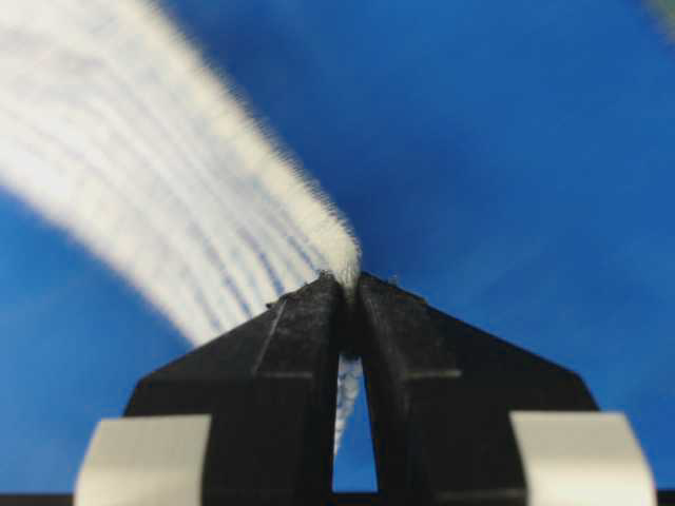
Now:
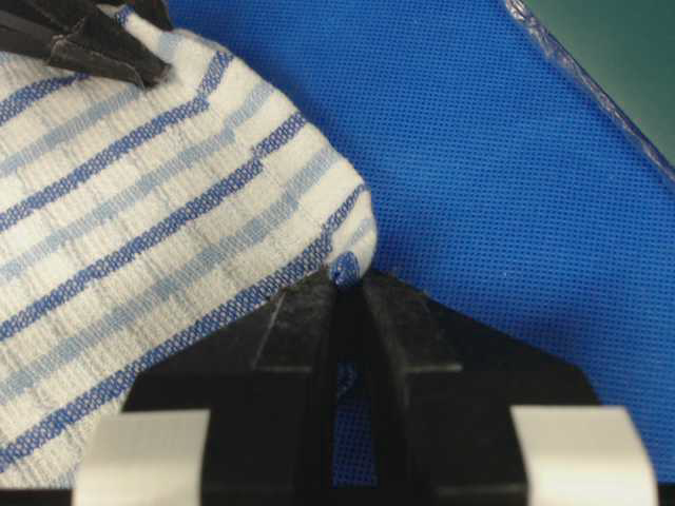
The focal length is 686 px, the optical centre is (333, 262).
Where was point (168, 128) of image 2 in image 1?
out of view
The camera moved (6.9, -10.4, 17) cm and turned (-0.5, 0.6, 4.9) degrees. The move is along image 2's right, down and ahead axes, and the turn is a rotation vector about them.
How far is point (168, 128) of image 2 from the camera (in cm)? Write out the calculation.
Match in image 1: out of view, so can't triangulate
Depth by eye ~ 17.0 cm
